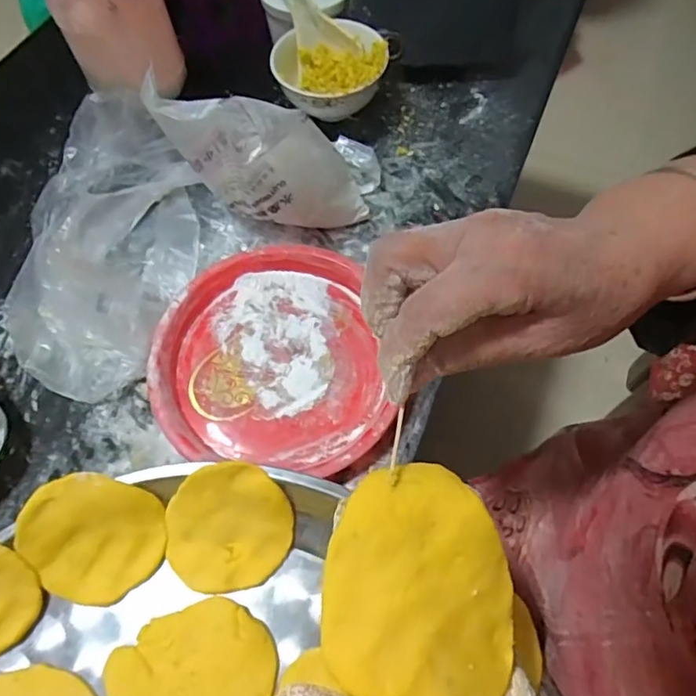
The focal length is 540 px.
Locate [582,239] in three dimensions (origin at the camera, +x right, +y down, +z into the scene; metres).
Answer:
(0.094, -0.044, 0.217)

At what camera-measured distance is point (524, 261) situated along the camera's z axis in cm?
19.6

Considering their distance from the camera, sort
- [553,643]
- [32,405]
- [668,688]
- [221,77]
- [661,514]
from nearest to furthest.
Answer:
[668,688] → [661,514] → [553,643] → [32,405] → [221,77]

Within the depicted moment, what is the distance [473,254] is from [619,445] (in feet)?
0.885

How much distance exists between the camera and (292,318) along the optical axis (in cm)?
44.5

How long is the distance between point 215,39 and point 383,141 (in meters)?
0.245

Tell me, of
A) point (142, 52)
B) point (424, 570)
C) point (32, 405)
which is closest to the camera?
point (424, 570)

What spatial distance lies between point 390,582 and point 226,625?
17.8 centimetres

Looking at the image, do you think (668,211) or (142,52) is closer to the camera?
(668,211)

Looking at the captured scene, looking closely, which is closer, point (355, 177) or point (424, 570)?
point (424, 570)

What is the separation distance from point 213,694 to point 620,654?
0.732 feet

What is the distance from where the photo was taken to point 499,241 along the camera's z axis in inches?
7.87

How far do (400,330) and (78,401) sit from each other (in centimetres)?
31.7

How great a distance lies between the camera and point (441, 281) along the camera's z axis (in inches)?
8.09

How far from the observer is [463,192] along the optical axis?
505 millimetres

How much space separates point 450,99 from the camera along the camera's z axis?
22.24 inches

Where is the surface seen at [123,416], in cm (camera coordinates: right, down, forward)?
(-17.2, 5.1, 41.8)

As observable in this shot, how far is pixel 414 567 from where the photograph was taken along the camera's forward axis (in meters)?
0.222

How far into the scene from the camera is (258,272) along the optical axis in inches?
18.19

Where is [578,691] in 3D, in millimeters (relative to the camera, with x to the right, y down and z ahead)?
(124, 184, 311)

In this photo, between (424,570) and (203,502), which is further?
(203,502)

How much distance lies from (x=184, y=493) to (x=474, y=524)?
8.22 inches

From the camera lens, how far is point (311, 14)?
1.691ft
